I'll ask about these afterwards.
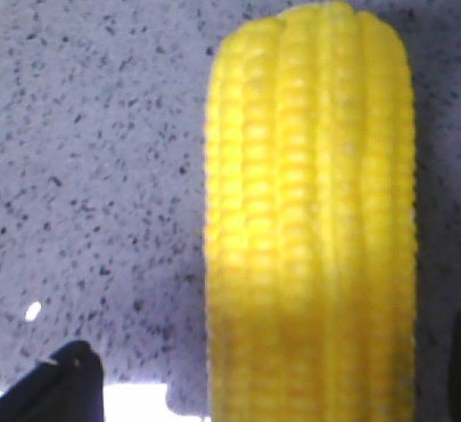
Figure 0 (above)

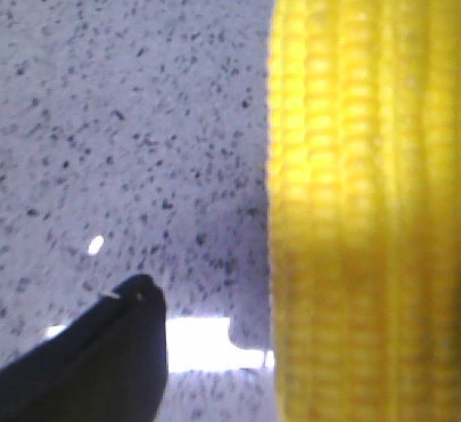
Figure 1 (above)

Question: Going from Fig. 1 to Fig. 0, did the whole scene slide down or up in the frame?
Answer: down

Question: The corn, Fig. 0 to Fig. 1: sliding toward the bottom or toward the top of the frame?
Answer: toward the top

